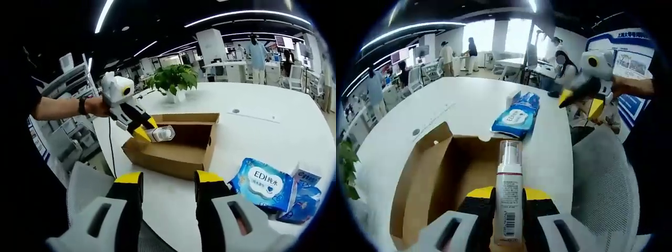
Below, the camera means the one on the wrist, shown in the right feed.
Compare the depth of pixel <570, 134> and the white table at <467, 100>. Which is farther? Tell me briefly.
Farther: the white table at <467, 100>
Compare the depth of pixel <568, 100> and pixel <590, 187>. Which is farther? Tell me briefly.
Farther: pixel <590, 187>
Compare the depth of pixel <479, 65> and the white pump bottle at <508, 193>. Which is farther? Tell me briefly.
Farther: pixel <479, 65>
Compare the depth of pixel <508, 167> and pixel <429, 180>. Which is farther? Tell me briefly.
Farther: pixel <429, 180>
